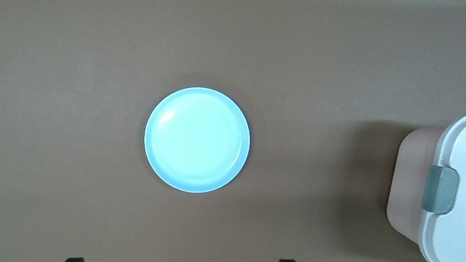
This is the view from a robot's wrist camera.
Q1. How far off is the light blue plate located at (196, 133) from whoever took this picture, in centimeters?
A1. 59.0 cm

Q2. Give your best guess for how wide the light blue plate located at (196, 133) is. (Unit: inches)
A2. 7.3 in

